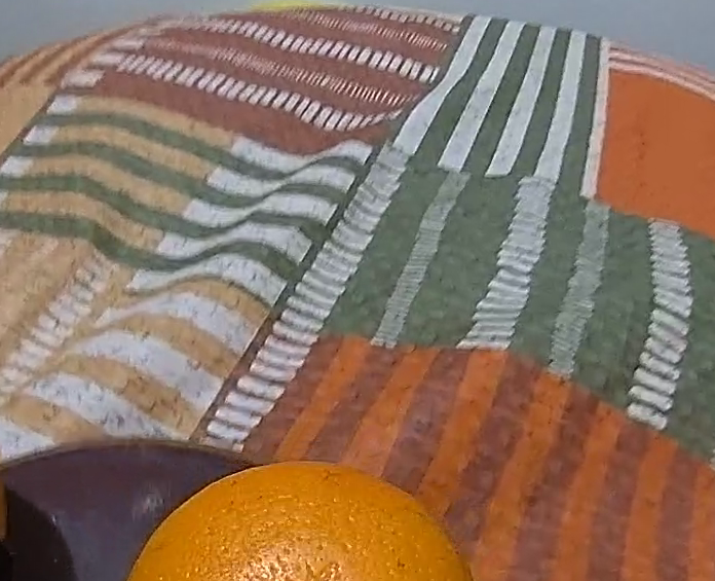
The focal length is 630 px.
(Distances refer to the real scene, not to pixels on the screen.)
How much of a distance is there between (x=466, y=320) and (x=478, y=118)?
159 millimetres

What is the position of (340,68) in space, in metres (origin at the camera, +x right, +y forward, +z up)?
(-0.008, 0.377, 0.139)

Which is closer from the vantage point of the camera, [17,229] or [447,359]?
[447,359]

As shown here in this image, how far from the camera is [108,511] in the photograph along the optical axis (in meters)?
0.150

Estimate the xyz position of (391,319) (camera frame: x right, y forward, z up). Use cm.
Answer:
(1.2, 23.3, -1.0)

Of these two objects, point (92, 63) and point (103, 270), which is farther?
point (92, 63)

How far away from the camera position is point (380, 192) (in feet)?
0.950

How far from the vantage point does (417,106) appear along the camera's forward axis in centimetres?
34.8

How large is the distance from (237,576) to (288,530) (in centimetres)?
1.1

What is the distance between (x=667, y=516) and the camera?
186mm

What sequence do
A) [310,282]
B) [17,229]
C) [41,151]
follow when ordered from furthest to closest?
1. [41,151]
2. [17,229]
3. [310,282]

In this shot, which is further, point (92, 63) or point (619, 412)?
point (92, 63)

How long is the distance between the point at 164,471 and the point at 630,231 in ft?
0.717

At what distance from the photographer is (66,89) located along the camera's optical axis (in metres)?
0.337

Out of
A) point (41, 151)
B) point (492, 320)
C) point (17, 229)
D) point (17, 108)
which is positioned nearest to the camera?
point (492, 320)

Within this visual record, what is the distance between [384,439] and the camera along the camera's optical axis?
0.608ft

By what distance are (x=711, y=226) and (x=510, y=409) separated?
0.171 m

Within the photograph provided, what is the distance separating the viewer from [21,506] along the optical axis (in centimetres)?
14.8

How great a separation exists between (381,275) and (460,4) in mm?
925

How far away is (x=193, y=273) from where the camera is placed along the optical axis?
0.809 feet

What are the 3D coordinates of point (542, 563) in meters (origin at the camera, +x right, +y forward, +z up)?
(0.056, 0.167, -0.076)

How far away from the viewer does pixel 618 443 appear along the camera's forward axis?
199 mm

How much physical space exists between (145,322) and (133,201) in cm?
8.9
